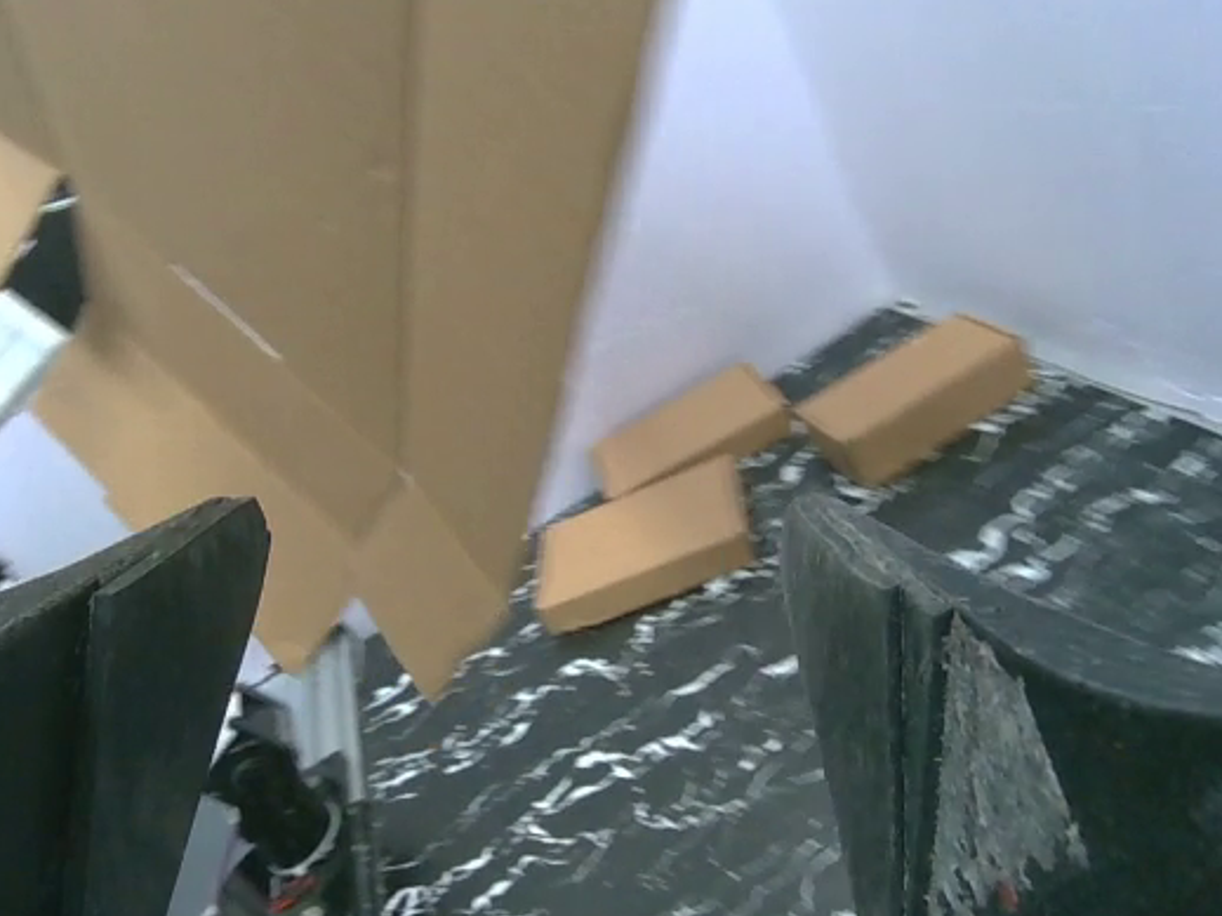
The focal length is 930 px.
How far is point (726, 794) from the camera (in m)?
0.614
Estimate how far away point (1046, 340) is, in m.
0.837
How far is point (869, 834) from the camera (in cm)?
10.3
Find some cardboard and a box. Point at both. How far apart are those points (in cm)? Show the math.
Cardboard: pixel (898, 410), depth ≈ 78.8 cm
Box: pixel (672, 535), depth ≈ 83.1 cm
Gap in the image plane ≈ 21.9 cm
Depth gap = 83.1 - 78.8 = 4.3 cm
Distance = √(gap in the image plane² + depth gap²) = √(21.9² + 4.3²) = 22.3 cm
